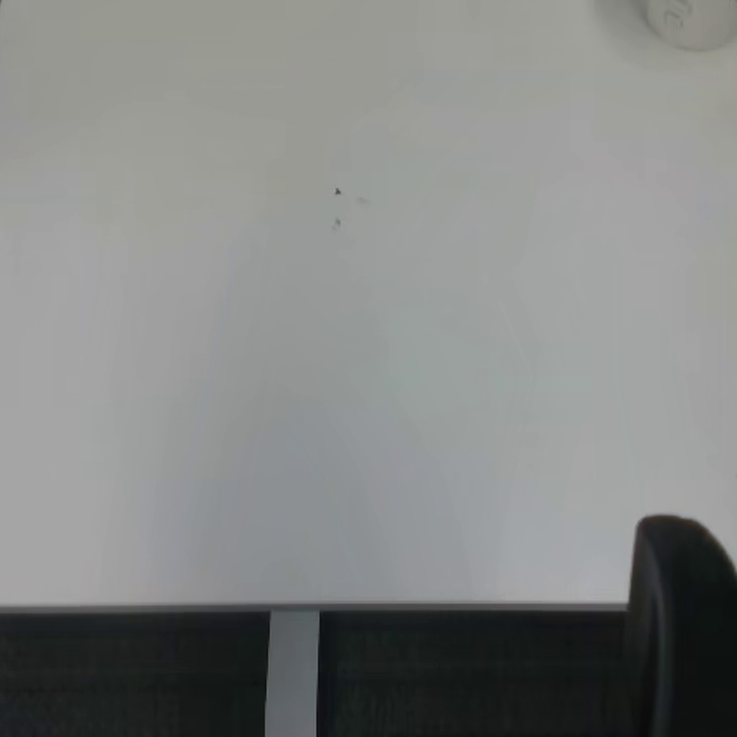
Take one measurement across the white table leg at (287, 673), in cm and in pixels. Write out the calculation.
Actual span ≈ 6.9 cm
Edge pixels: (268, 673), (317, 675)
Apparent span = √((317 - 268)² + (675 - 673)²) = 49 px
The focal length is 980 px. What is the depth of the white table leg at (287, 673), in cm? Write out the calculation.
Distance = focal length × actual span / apparent span = 980 × 6.9 / 49 = 138.0 cm
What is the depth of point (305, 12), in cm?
63.2
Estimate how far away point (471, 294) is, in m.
0.54
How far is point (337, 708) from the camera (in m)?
1.35
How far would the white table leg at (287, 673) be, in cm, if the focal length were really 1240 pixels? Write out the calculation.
Distance = focal length × actual span / apparent span = 1240 × 6.9 / 49 = 174.6 cm
